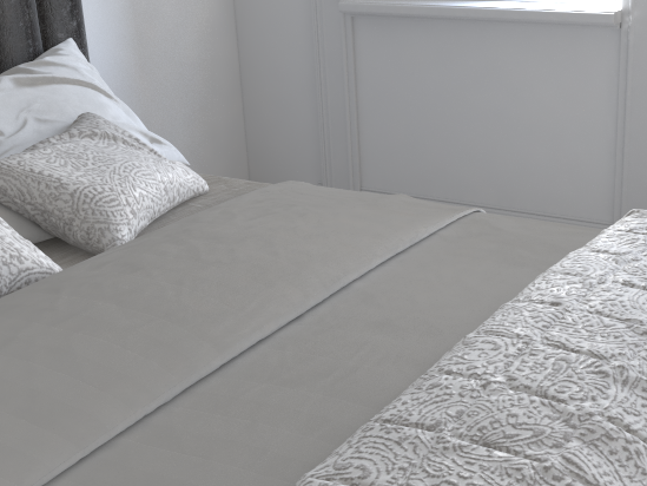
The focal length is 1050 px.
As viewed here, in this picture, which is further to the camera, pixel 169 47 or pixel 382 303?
pixel 169 47

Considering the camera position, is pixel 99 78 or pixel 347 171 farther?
pixel 347 171

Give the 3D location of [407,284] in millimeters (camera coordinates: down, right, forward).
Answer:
(78, 157, 1946)

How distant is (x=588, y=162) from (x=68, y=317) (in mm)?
2362

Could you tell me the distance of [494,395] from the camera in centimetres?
141

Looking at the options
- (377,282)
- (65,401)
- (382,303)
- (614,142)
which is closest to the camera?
(65,401)

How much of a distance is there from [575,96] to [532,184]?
1.24ft

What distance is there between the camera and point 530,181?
3801mm

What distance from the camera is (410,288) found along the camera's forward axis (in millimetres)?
1925

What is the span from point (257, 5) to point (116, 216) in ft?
7.24

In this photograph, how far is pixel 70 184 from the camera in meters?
2.28

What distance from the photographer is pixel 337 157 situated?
4.25 meters

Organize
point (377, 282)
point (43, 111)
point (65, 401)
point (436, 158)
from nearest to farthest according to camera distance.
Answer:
point (65, 401) < point (377, 282) < point (43, 111) < point (436, 158)

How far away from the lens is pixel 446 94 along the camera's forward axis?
3.90 meters

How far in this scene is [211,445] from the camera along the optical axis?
1.45 m

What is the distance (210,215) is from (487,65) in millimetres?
1802

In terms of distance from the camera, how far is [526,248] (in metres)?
2.11

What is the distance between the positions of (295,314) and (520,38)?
2.13 meters

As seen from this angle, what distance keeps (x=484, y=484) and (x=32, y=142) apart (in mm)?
1742

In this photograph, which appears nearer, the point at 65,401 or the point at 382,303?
the point at 65,401

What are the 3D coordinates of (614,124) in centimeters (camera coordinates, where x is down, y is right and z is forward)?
(-41, 100, 355)

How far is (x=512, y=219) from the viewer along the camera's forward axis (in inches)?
91.7

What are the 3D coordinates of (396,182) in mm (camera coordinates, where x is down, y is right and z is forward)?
(-241, 291, 4147)
